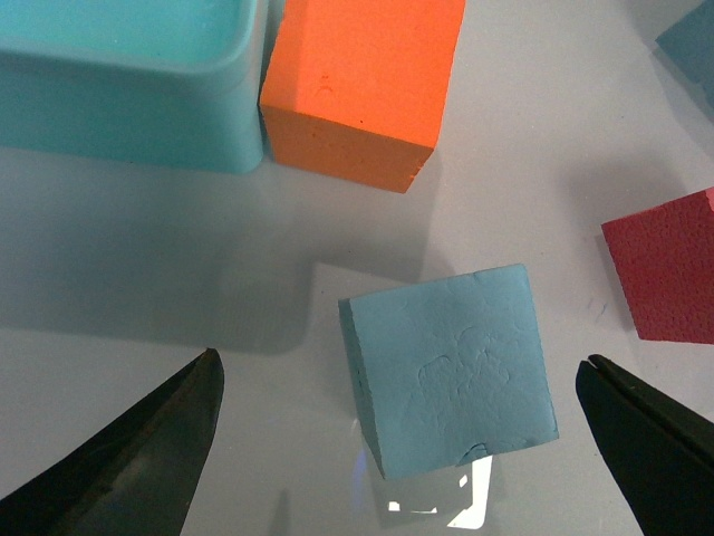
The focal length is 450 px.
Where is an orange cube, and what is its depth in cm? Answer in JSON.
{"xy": [353, 97], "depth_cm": 15.1}
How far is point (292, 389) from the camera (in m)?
0.199
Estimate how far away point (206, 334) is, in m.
0.198
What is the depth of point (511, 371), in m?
0.144
